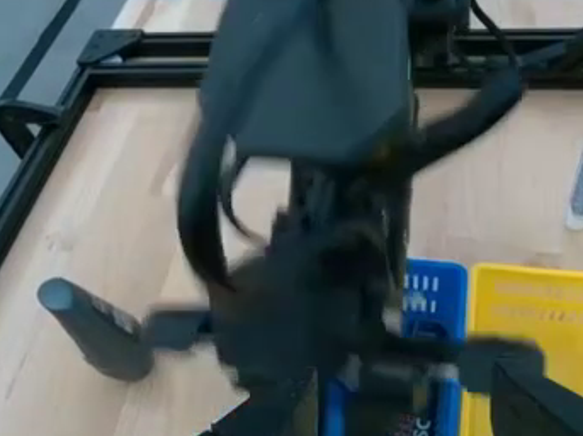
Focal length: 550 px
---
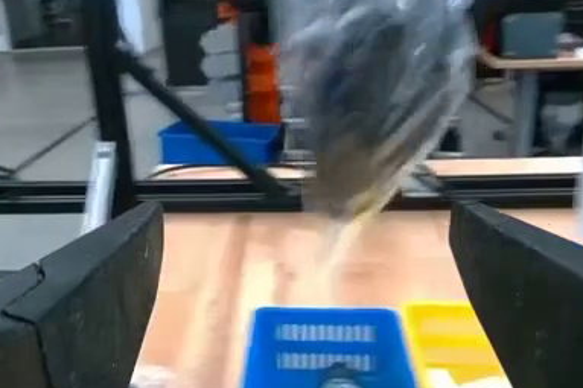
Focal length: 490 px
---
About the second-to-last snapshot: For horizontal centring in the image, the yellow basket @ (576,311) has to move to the left.
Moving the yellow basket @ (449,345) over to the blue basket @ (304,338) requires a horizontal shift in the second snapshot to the left.
